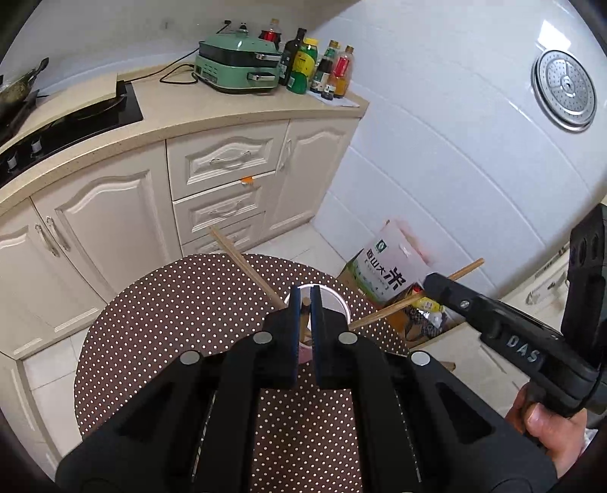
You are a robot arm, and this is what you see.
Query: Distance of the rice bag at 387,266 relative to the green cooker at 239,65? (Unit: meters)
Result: Looks like 0.908 m.
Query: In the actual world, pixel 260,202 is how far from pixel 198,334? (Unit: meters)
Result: Close to 0.709 m.
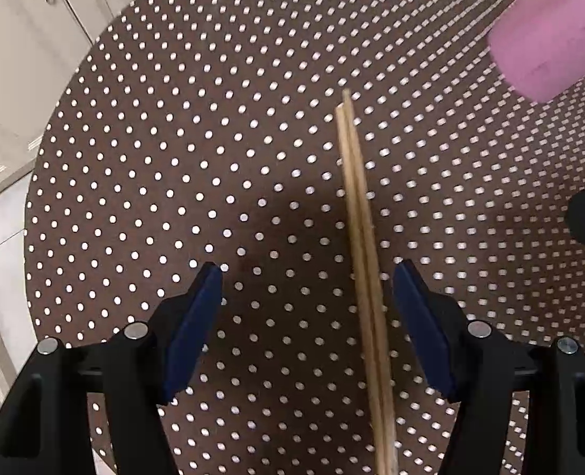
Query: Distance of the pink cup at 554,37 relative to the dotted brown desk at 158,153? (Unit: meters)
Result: Looks like 0.257 m.
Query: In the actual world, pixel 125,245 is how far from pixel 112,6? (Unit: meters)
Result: Close to 0.570 m.
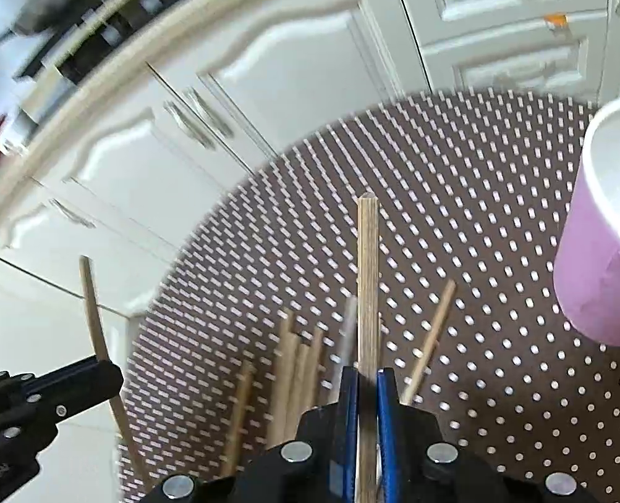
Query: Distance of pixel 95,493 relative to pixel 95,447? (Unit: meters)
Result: Looks like 0.150 m.
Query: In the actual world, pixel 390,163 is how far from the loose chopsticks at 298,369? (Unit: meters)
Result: Close to 0.159 m.
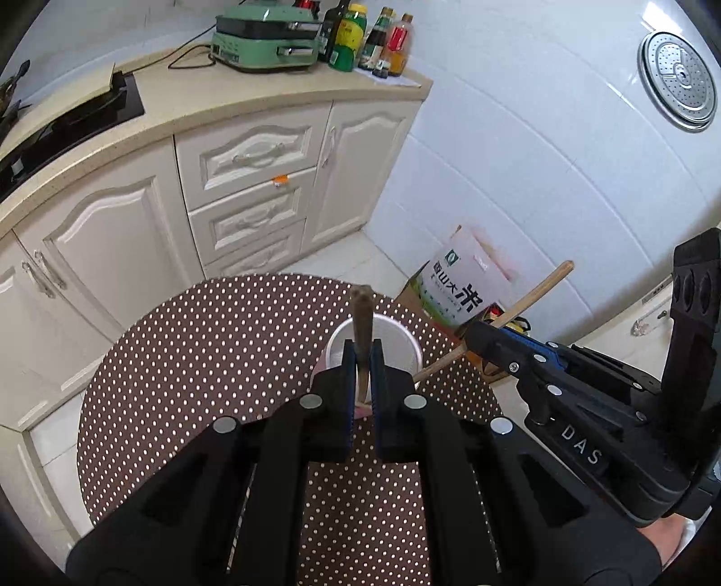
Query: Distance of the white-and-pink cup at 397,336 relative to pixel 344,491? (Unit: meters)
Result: Looks like 0.175 m.
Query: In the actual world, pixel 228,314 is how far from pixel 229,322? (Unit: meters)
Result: Close to 0.010 m.
